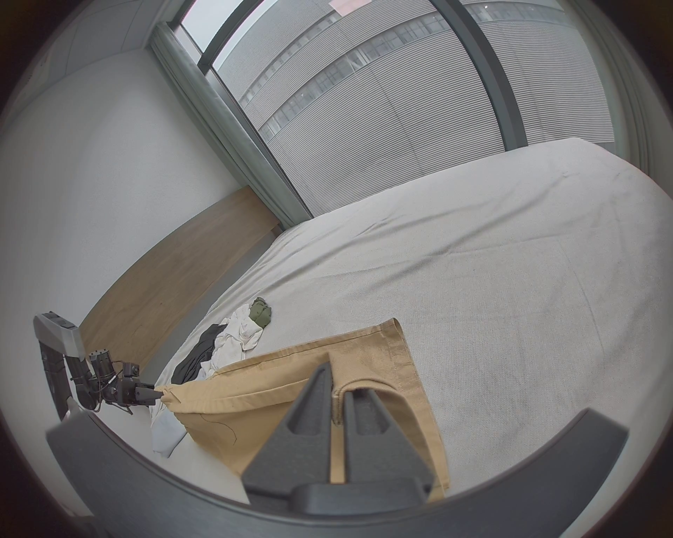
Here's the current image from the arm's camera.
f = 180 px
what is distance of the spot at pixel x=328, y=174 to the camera 113.0 cm
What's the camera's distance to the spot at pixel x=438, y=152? 79.7 cm
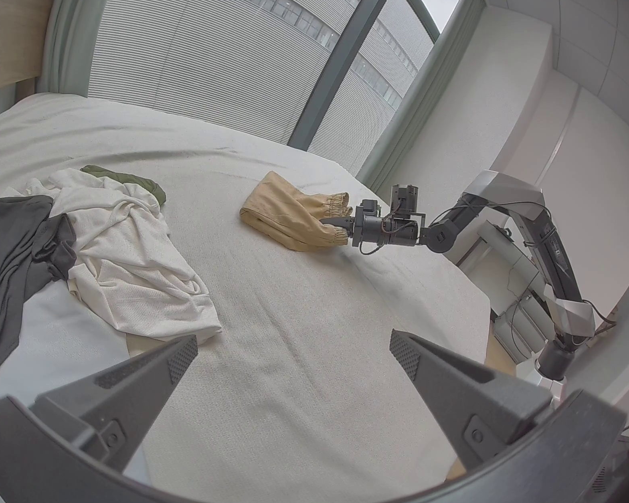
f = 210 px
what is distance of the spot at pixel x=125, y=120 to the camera 43.6 cm
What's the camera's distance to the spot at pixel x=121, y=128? 38.6 cm
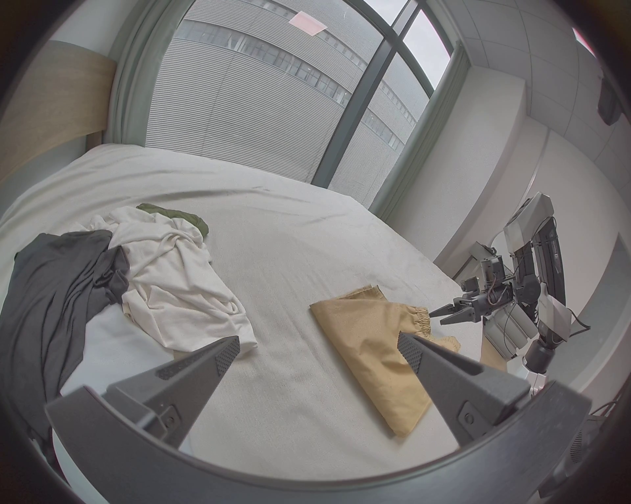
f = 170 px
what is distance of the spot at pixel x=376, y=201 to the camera 176.1 cm
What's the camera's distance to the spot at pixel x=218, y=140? 90.2 cm
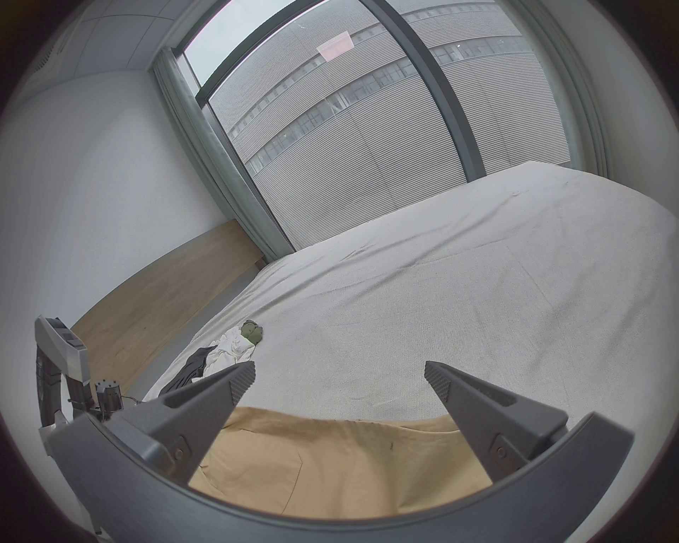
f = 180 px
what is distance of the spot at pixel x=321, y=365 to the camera 31.4 cm
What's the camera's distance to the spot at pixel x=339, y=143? 101.7 cm
